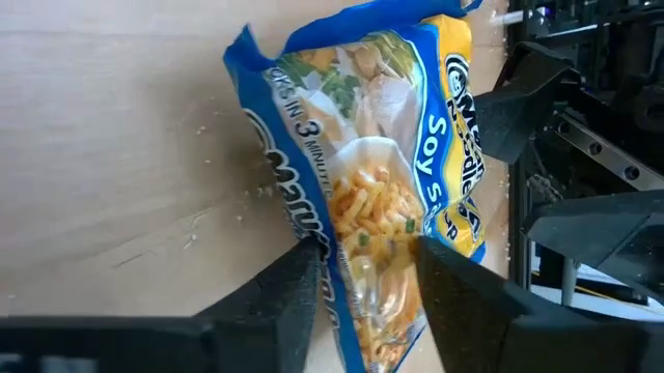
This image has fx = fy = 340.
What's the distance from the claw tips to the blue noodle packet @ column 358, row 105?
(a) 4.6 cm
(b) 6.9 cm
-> a
